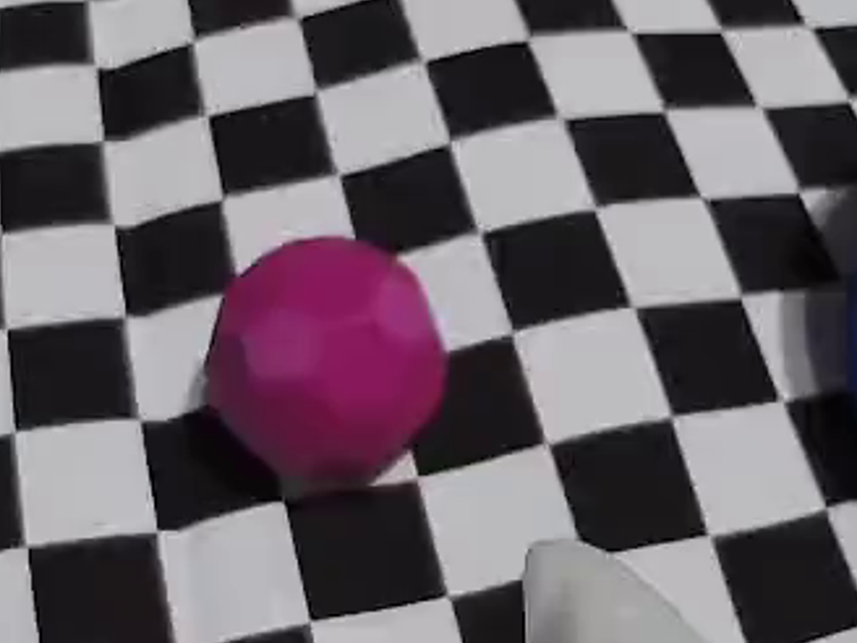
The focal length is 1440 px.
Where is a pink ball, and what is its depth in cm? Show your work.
Position in the image: (330, 362)
Opposite edges: (236, 281), (417, 432)
Size in pixels = sqrt((417 - 236)**2 + (432 - 281)**2) = 236 px
Physical size ~ 3.3 cm
Depth = focal length * physical size / size in pixels = 1440 * 3.3 / 236 = 20.1 cm
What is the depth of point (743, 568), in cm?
20.6
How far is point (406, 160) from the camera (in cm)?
24.7
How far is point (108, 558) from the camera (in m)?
0.207
